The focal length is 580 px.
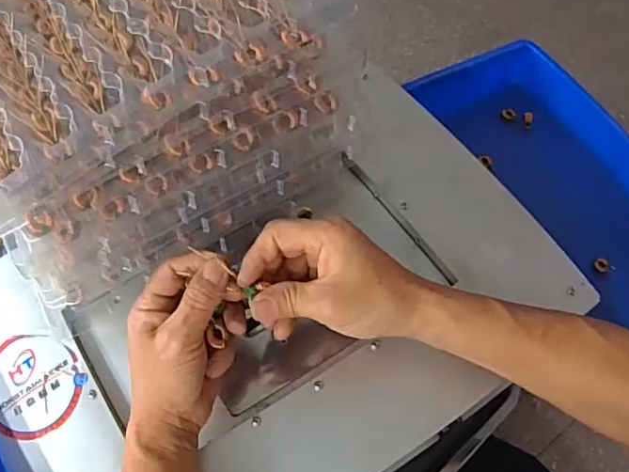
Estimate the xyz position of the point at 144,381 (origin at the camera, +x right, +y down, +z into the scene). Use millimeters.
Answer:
(-113, 97, 365)

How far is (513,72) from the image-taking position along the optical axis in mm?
775

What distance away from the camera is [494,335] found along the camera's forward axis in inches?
14.49

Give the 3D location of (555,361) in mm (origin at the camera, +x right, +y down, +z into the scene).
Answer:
(165, 80, 362)

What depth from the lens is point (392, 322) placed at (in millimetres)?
372

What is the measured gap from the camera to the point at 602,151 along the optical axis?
0.686 meters

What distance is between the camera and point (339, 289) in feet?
1.208

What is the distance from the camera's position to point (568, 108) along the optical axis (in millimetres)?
725

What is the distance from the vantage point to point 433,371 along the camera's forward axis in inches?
17.31

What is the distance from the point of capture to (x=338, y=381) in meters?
0.436

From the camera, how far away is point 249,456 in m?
0.405
